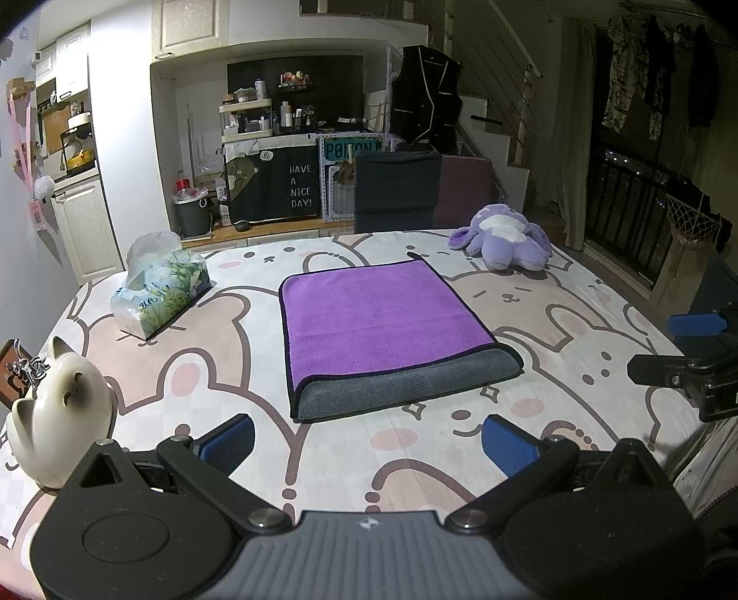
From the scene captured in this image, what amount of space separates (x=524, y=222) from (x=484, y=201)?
1602 millimetres

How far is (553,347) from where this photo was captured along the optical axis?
479 millimetres

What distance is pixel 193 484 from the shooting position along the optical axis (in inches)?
2.69

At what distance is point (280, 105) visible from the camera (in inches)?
70.24

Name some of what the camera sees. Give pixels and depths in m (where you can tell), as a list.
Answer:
- purple towel [383, 318]: 0.518 m
- purple plush toy [505, 242]: 0.638 m
- white cat figurine [60, 411]
- table [577, 332]: 0.511 m
- dark chair [397, 191]: 1.337 m
- tissue pack [159, 286]: 0.472 m

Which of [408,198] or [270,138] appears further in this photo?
[270,138]

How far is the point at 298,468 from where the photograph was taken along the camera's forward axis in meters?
0.325

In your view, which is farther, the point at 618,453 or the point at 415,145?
the point at 415,145

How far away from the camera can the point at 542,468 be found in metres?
0.074

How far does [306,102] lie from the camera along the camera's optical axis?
6.028 feet

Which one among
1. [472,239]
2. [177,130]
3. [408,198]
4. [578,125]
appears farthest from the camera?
[578,125]

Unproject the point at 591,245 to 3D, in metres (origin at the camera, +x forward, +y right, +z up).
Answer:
(2.599, 2.047, 0.840)

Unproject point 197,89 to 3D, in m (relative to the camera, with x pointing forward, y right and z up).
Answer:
(1.729, -1.199, 1.733)

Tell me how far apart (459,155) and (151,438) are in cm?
237.3

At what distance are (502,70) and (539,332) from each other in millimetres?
2329

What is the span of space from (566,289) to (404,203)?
93.1 cm

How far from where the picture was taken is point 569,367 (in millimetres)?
446

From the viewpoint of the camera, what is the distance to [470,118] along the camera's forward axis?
6.275 feet
